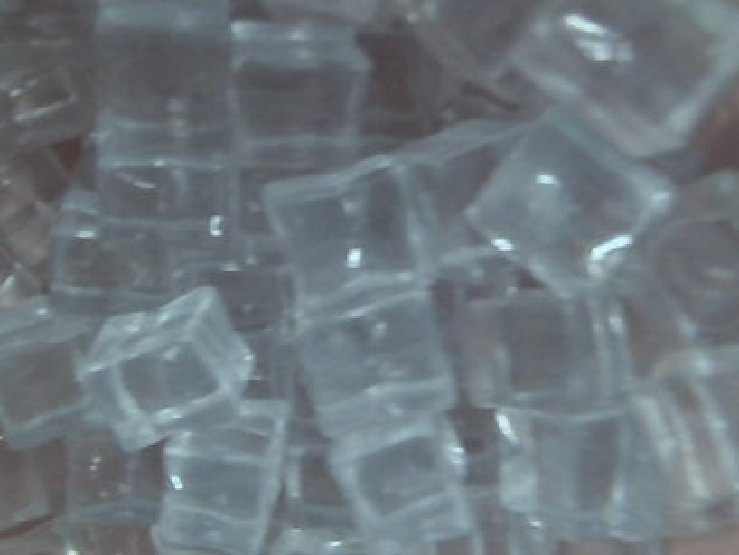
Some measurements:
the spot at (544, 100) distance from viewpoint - 0.140m.
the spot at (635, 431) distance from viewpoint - 0.150m.
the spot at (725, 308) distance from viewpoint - 0.138m.
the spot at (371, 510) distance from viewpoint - 0.161m.
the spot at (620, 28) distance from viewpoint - 0.126m.
